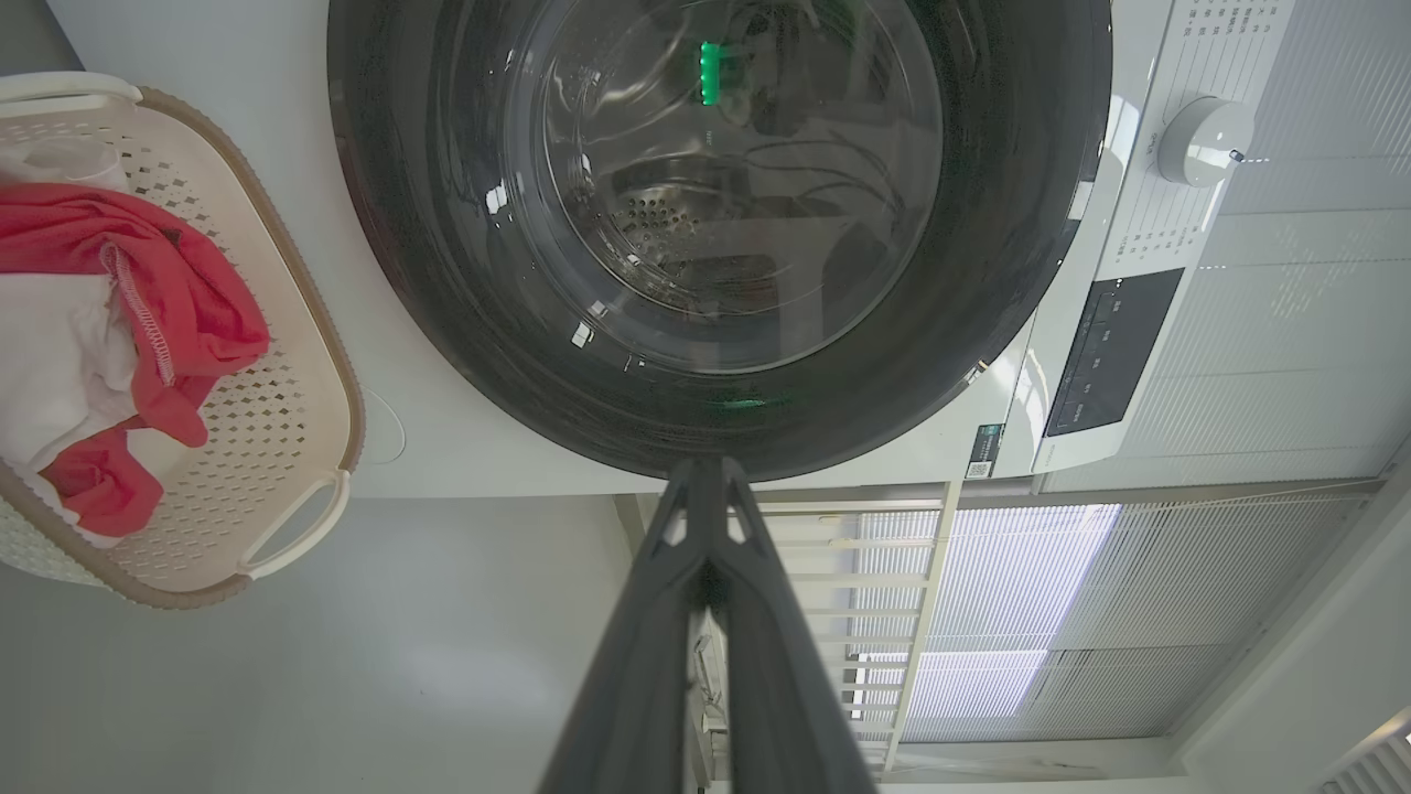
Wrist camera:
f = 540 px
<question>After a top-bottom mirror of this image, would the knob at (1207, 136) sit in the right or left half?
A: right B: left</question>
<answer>A: right</answer>
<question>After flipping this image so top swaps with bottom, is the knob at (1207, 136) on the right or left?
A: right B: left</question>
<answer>A: right</answer>
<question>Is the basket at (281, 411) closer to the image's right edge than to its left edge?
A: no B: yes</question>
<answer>A: no</answer>
